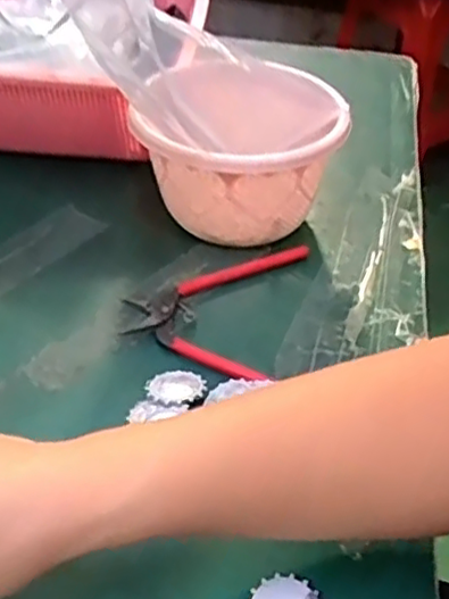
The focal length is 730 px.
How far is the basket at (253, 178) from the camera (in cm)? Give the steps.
Opposite edges: (128, 125), (351, 125)
Actual size ≈ 16.3 cm
Apparent size = 351 − 128 = 223 px
Depth = focal length × actual size ÷ apparent size = 730 × 16.3 ÷ 223 = 53.4 cm
